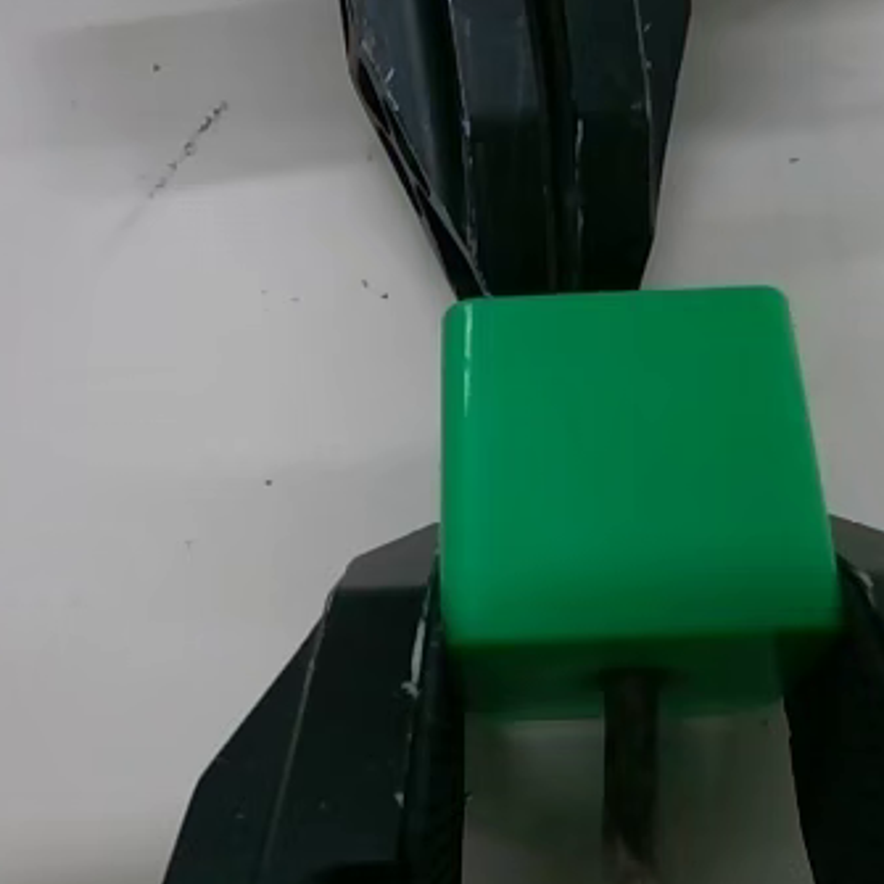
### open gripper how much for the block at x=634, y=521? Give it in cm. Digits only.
2.7

